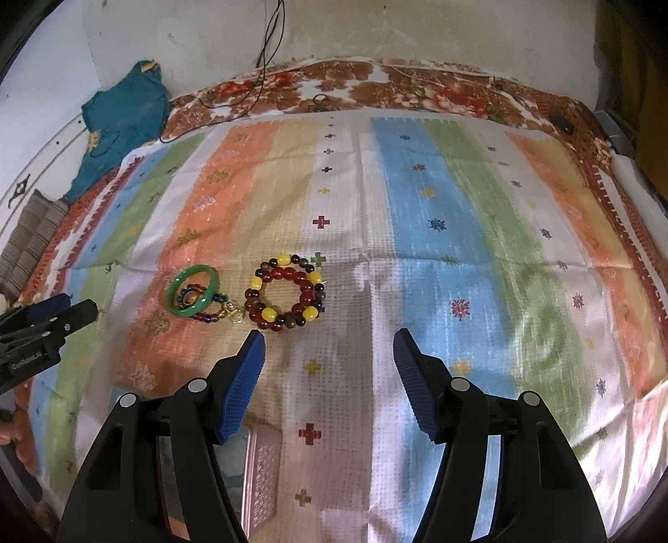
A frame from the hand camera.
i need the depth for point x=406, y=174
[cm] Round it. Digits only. 36
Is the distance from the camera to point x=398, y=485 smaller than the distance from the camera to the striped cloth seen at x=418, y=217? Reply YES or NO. YES
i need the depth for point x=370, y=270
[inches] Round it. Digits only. 10
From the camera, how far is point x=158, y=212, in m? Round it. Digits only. 0.36
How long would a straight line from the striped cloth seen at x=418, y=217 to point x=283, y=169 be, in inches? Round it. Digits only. 9
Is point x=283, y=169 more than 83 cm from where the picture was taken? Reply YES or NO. NO
